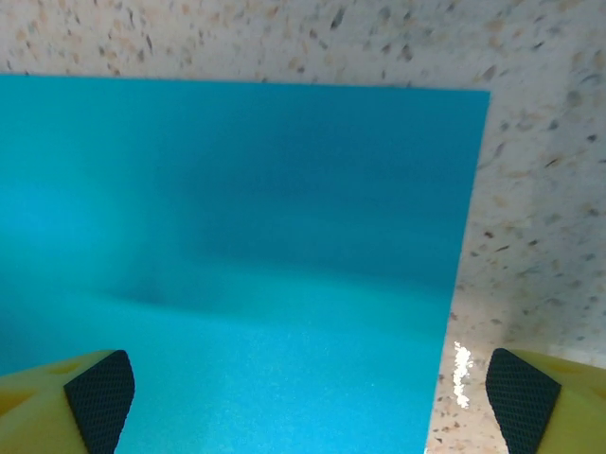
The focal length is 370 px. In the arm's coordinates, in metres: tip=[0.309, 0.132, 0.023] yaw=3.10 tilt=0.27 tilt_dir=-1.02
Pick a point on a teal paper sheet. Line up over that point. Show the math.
Teal paper sheet: pixel (256, 236)
Spot straight below the gripper: (317, 338)
Offset right in the picture: about -0.016 m
Offset up in the picture: about 0.030 m
Picture right, in the arm's axes = (cos(yaw), sin(yaw)) = (cos(3.10), sin(3.10)) = (-0.999, 0.042)
Picture up, in the arm's axes = (-sin(yaw), cos(yaw)) = (-0.042, -0.999)
Move = offset right * picture right + offset up * picture up = -0.016 * (-0.999, 0.042) + 0.030 * (-0.042, -0.999) = (0.015, -0.031) m
Target = tip + move = (0.309, 0.132) + (0.015, -0.031) = (0.324, 0.101) m
Distance to move = sqrt(0.015^2 + (-0.031)^2) = 0.034 m
Lined up to begin with (within 0.02 m)? 0.034 >= 0.02, so no
